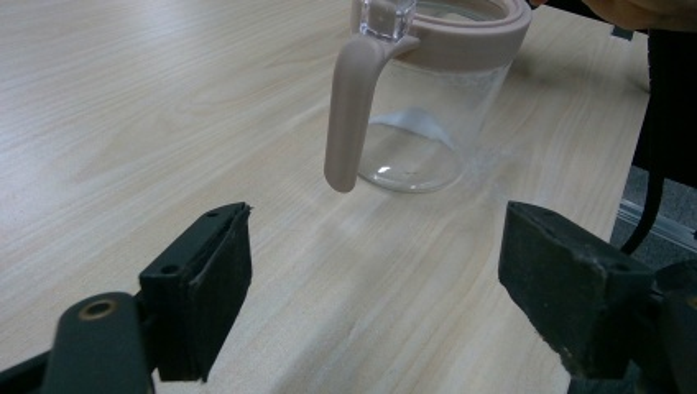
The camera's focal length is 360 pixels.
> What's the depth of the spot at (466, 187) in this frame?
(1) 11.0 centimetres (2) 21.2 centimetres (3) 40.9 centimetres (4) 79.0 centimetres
2
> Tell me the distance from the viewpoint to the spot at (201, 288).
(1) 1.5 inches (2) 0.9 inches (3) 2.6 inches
3
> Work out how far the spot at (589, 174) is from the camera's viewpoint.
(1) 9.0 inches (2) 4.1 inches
1
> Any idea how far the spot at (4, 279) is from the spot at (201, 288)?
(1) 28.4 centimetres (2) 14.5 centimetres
2
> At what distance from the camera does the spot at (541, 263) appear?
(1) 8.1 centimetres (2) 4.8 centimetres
1
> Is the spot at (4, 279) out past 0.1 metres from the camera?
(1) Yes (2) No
1
